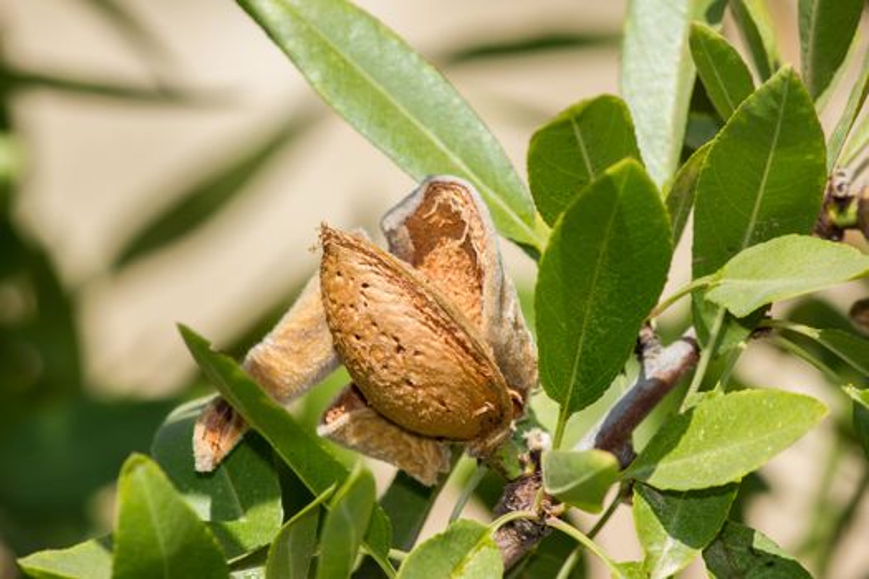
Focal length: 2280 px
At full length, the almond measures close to 1.3 inches.
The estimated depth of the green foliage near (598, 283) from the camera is 10.6 inches.
